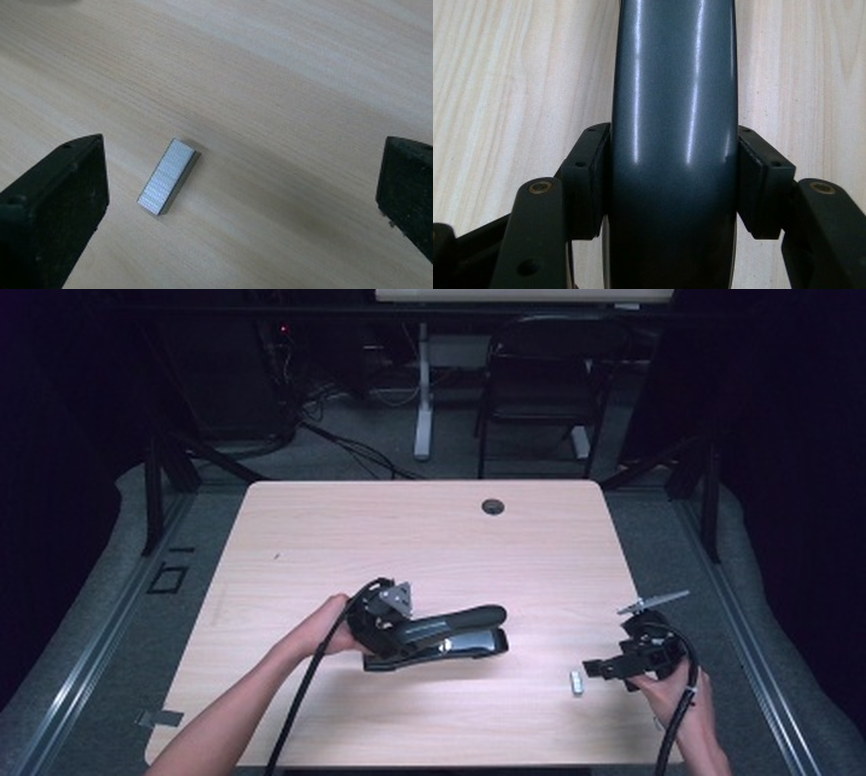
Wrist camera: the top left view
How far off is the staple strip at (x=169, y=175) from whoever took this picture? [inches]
Close to 5.7 inches.
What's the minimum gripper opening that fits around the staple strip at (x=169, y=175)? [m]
I'd say 0.014 meters.
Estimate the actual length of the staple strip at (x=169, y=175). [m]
close to 0.034 meters
